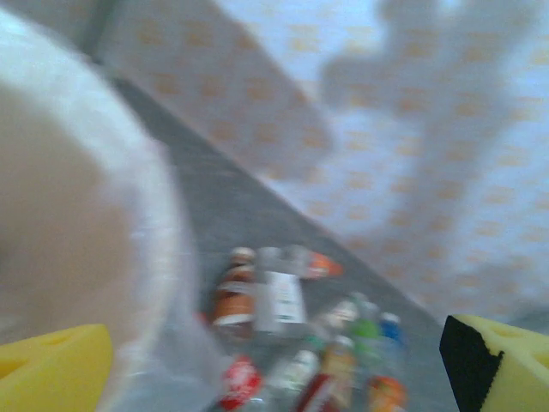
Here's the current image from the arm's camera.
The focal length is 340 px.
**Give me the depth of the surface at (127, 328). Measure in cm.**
16.2 centimeters.

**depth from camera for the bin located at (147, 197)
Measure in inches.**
8.0 inches.

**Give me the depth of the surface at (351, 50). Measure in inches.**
22.1 inches.

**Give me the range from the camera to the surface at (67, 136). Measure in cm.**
22.4 centimeters.

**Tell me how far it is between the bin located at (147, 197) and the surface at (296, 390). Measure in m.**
0.405 meters.

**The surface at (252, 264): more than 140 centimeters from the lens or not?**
No.

